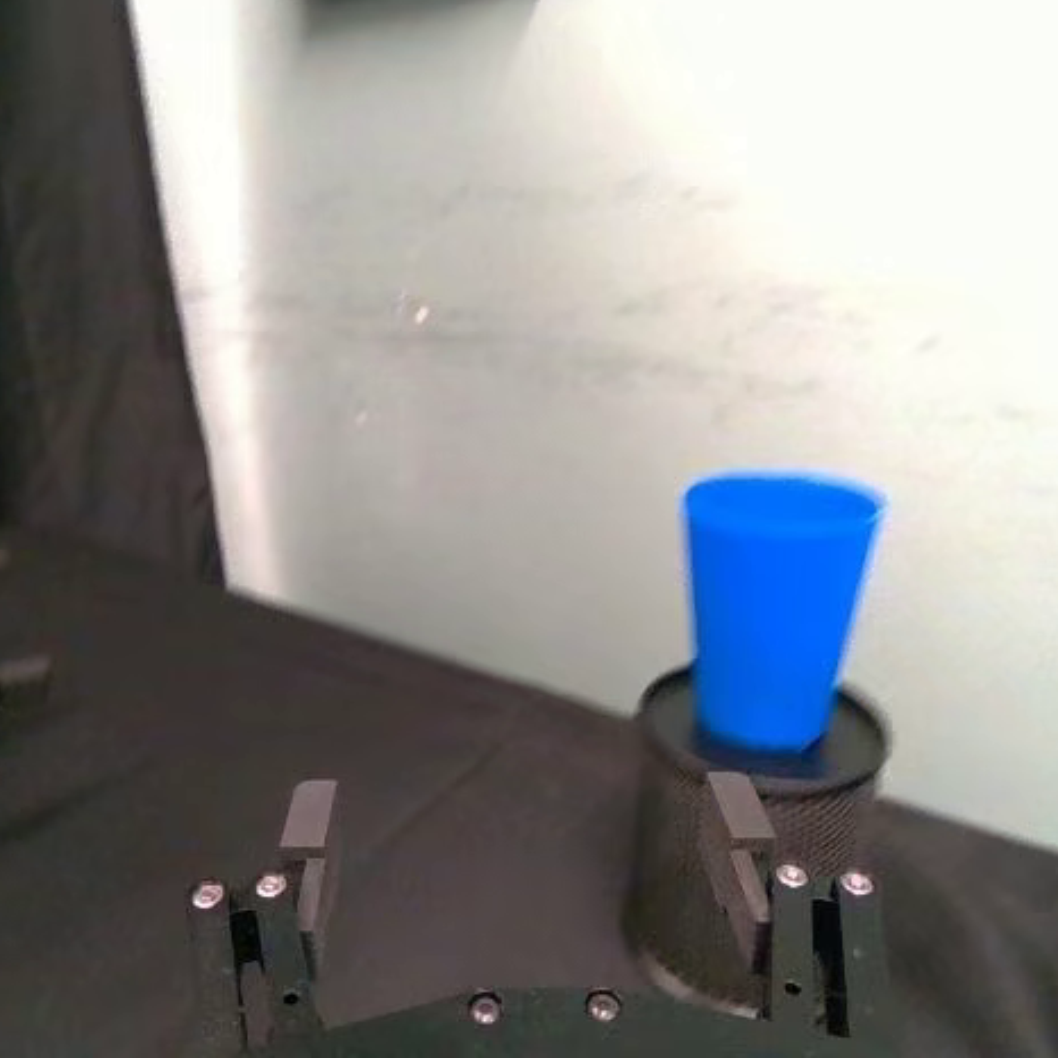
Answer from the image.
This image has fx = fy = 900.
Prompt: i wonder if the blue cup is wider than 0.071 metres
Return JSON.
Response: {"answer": false}

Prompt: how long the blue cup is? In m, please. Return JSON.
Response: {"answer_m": 0.096}

